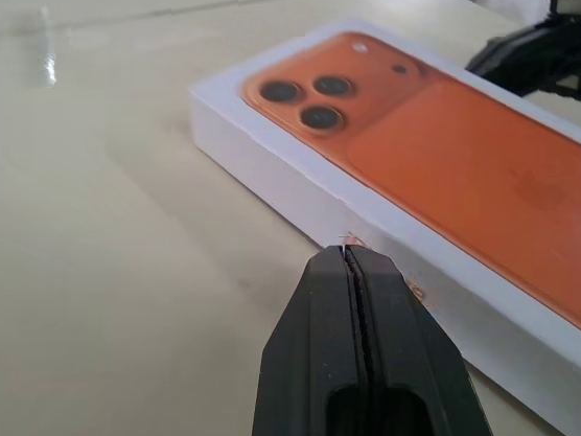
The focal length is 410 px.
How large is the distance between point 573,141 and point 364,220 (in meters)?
0.092

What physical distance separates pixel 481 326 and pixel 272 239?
6.7cm

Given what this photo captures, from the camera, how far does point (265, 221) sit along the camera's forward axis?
0.140 metres

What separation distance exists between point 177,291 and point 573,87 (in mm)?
224

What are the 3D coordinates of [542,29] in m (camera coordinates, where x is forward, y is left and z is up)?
(0.201, -0.127, 0.095)

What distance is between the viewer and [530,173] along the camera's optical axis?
130 millimetres

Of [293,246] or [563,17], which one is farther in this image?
[563,17]

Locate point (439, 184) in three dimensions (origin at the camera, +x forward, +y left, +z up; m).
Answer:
(0.125, -0.046, 0.010)

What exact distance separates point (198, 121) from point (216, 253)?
0.173 ft

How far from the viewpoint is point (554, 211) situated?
122mm

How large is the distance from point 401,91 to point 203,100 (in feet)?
0.247

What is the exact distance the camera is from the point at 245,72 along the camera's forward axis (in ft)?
0.529

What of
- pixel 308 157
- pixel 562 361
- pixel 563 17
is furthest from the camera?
pixel 563 17

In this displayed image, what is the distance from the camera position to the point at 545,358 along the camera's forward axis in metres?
0.096

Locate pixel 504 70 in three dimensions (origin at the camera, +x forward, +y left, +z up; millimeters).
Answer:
(197, -105, 73)

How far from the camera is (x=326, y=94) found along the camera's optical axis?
15.4cm

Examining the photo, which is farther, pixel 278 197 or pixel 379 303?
pixel 278 197

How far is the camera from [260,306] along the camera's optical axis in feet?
0.382

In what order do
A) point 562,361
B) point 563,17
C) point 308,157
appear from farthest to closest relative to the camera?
point 563,17 → point 308,157 → point 562,361

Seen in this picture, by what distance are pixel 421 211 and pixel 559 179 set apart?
52 mm

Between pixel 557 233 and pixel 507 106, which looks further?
pixel 507 106

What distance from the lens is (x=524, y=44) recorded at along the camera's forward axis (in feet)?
0.626

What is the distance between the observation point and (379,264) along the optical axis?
82 millimetres
